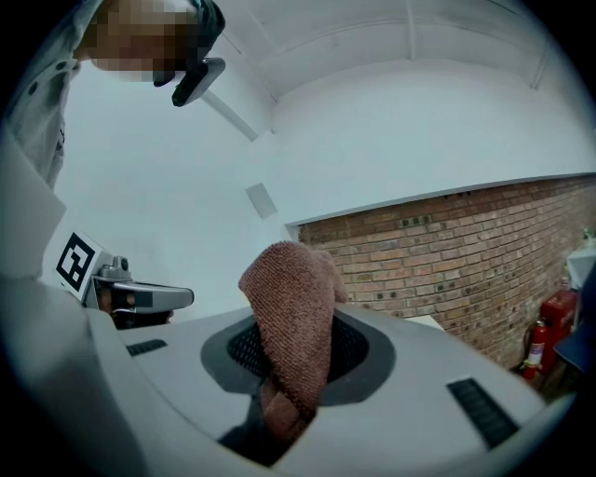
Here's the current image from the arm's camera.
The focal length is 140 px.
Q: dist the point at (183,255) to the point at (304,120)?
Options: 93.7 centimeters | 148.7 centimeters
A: 148.7 centimeters
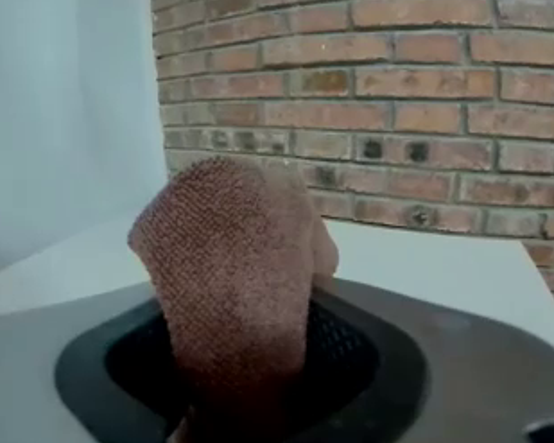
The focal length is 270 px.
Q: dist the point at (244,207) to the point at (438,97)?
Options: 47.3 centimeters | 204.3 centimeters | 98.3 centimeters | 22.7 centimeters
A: 47.3 centimeters
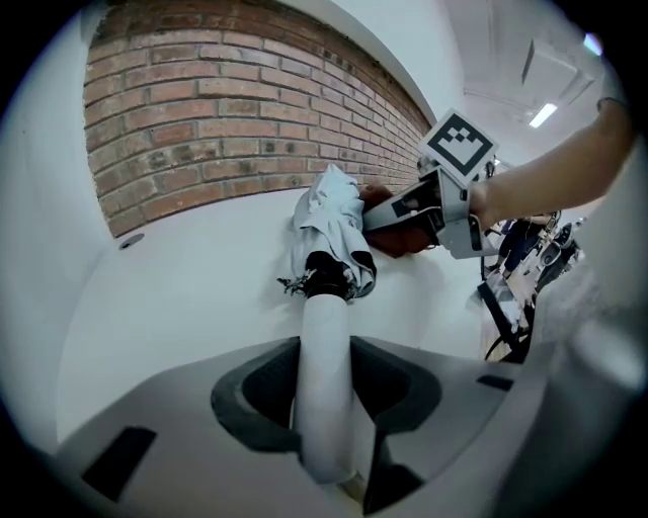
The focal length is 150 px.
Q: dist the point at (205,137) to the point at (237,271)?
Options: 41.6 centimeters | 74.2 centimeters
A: 41.6 centimeters
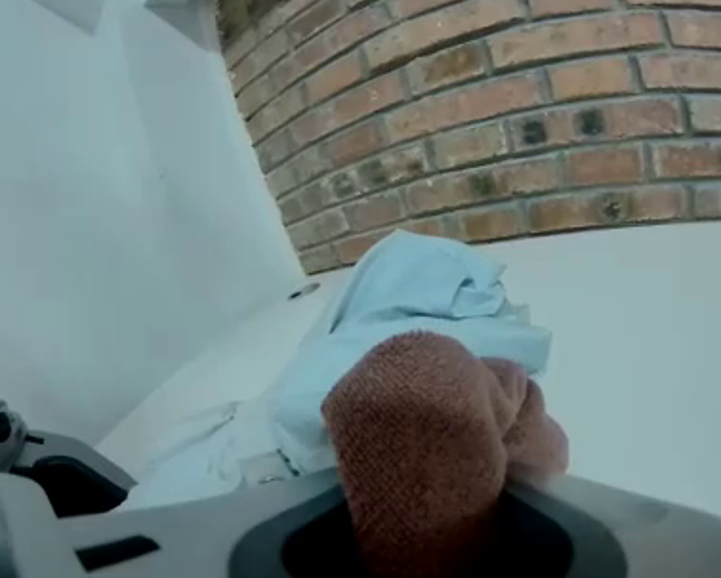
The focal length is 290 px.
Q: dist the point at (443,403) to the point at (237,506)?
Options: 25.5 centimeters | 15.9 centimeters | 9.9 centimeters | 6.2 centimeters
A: 6.2 centimeters
